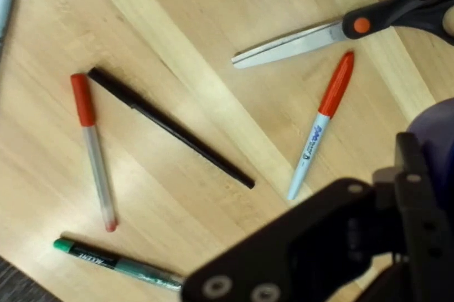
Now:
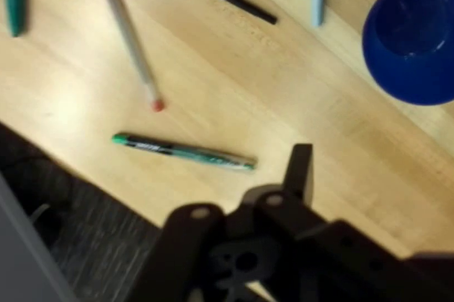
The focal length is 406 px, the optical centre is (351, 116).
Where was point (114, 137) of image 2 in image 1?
[57, 242]
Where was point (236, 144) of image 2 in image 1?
[182, 266]
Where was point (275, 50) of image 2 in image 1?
[245, 205]
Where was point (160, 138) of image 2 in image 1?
[106, 249]
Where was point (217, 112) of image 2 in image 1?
[172, 240]
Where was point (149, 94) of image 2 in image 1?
[106, 215]
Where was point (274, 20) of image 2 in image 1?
[251, 182]
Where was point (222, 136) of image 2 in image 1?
[171, 259]
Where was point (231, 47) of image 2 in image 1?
[202, 193]
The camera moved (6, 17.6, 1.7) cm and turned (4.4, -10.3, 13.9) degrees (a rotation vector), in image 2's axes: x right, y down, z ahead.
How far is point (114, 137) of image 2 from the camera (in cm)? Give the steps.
Same point in image 1: (57, 242)
Lens distortion: small
With the camera's turn undone = (57, 242) rotated by (-4.4, 10.3, -13.9) degrees = (187, 317)
Parallax in y = 317 - 137 = 180 px
Pixels from centre = 317 - 116 = 201 px
Depth = (focal length × move down - pixels from centre × move ahead) / parallax = (406 × 17.6 - 201 × 1.7) / 180 = (7145.6 - 341.7) / 180 = 6803.9 / 180 = 37.8 cm
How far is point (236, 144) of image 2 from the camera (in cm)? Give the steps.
Same point in image 1: (182, 266)
Lens distortion: small
With the camera's turn undone = (182, 266) rotated by (-4.4, 10.3, -13.9) degrees = (301, 322)
Parallax in y = 322 - 144 = 178 px
Pixels from centre = 322 - 116 = 206 px
Depth = (focal length × move down - pixels from centre × move ahead) / parallax = (406 × 17.6 - 206 × 1.7) / 178 = (7145.6 - 350.2) / 178 = 6795.4 / 178 = 38.2 cm
